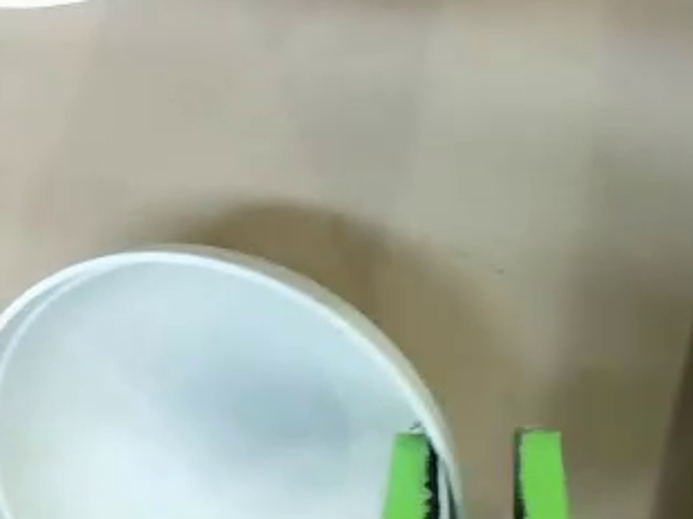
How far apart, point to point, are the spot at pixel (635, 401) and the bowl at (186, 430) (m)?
~0.107 m
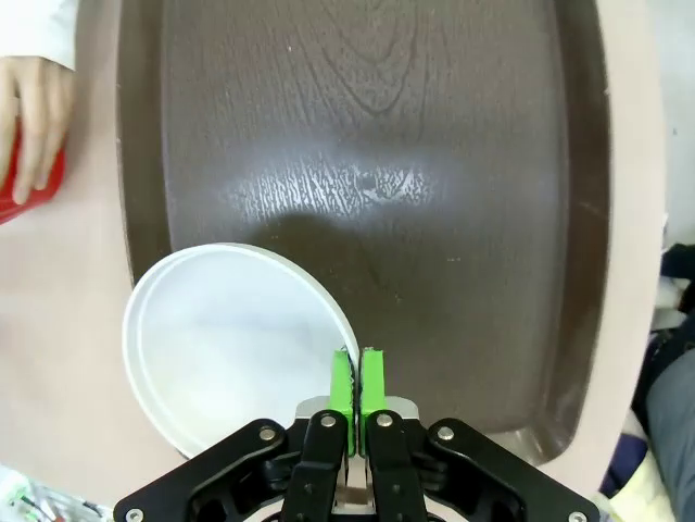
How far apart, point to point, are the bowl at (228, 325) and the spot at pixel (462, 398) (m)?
~0.165 m
